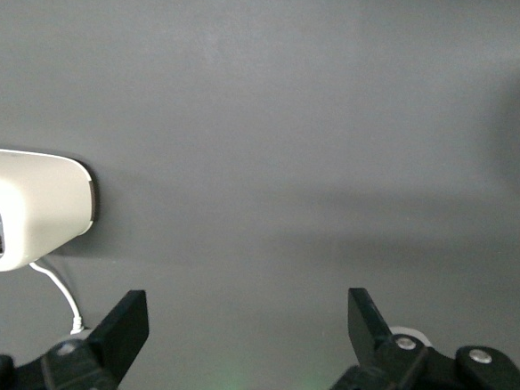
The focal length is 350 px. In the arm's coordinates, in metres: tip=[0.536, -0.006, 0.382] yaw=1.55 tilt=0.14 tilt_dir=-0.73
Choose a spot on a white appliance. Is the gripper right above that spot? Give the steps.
White appliance: at (32, 208)
Spot straight below the gripper: (286, 172)
Offset right in the image: about -0.313 m
Offset up in the image: about -0.018 m
Image right, in the arm's axes = (cos(yaw), sin(yaw)) = (cos(1.55), sin(1.55)) = (0.021, 1.000)
Image up, in the arm's axes = (-sin(yaw), cos(yaw)) = (-1.000, 0.021)
Move = offset right * image right + offset up * image up = -0.313 * (0.021, 1.000) + (-0.018) * (-1.000, 0.021) = (0.011, -0.313) m
New position = tip + move = (0.536, -0.006) + (0.011, -0.313) = (0.547, -0.319) m
Length of the move = sqrt(0.011^2 + (-0.313)^2) = 0.313 m
Lined up (within 0.02 m)? 0.313 >= 0.02, so no
